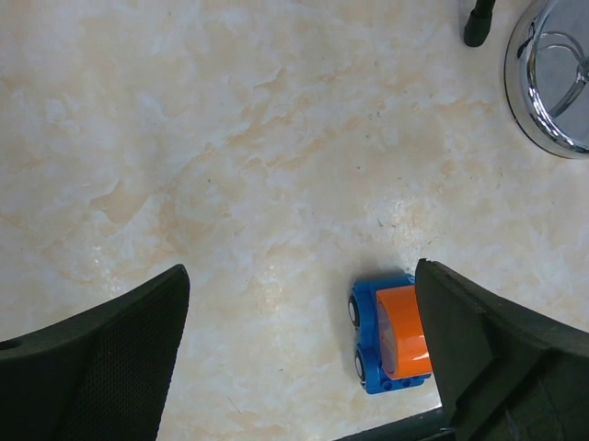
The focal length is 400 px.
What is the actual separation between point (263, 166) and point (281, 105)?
0.161 feet

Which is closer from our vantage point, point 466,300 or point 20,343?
point 20,343

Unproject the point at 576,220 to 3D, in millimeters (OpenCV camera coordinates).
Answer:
(252, 0, 344)

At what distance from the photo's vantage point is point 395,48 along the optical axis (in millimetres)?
310

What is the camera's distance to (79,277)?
30.6cm

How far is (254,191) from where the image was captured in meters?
0.312

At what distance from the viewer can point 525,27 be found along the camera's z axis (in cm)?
31.0

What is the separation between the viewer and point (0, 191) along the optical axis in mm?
293

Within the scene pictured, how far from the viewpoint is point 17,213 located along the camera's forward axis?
29.6 cm

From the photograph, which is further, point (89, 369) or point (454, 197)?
point (454, 197)

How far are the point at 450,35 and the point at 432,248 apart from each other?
17.4 centimetres

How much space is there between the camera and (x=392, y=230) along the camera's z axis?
32.7 centimetres

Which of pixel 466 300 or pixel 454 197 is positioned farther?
pixel 454 197

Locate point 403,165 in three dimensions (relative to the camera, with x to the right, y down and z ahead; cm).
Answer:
(8.9, -4.5, 32.2)

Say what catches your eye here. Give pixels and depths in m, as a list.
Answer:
- toy car [388,335]: 0.275 m

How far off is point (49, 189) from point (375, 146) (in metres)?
0.249

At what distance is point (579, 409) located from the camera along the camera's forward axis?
2.41 inches

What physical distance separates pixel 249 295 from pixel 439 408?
20.3cm
